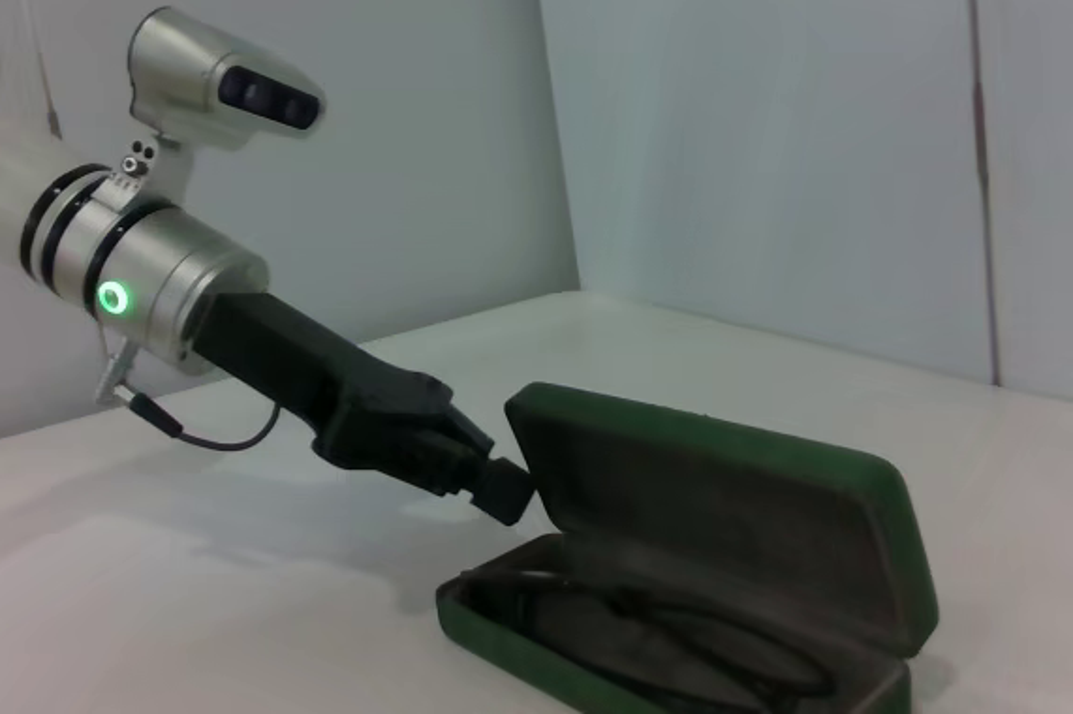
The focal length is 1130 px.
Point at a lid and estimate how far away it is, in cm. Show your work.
Location: (673, 470)
Endpoints: (511, 423), (929, 571)
Span in the image = √((929 - 511)² + (571 - 423)²) = 443 px
True span ≈ 15.4 cm
Distance = focal length × true span / span in the image = 1130 × 15.4 / 443 = 39.3 cm
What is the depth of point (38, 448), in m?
0.70
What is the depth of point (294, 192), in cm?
81.3
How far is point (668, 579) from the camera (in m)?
0.40
